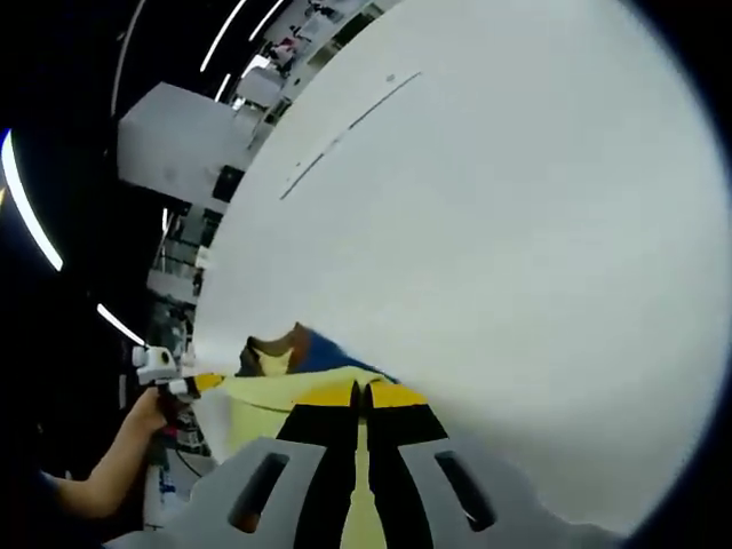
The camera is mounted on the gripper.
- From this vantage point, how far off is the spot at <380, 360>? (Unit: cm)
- About 14.2 cm
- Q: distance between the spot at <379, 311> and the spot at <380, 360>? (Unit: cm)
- About 3.1 cm
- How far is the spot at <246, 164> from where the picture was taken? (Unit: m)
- About 2.416 m
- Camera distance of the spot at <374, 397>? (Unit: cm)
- About 9.5 cm
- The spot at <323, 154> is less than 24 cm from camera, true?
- Nope
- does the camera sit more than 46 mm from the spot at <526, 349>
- Yep
